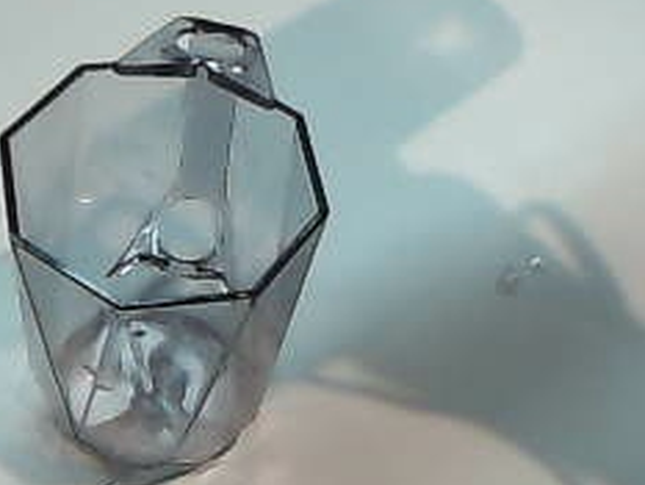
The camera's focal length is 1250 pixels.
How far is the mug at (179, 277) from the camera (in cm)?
36.2
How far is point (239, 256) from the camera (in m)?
0.38
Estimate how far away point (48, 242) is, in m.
0.34
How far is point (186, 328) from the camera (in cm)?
29.7
